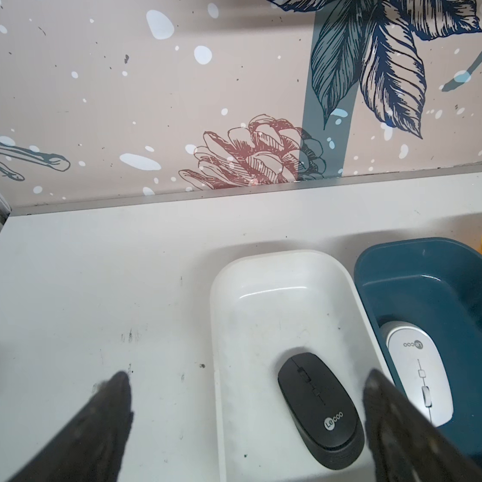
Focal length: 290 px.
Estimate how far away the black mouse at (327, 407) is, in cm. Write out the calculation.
True size ~ 5.9 cm
Edges: (295, 423), (349, 397)
Size in the image = sqrt((349 - 295)**2 + (423 - 397)**2) = 60 px
Distance from the camera = focal length * true size / size in the image = 290 * 5.9 / 60 = 28.5 cm
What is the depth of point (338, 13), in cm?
38.2
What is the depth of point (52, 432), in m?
0.30
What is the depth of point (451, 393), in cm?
29.5
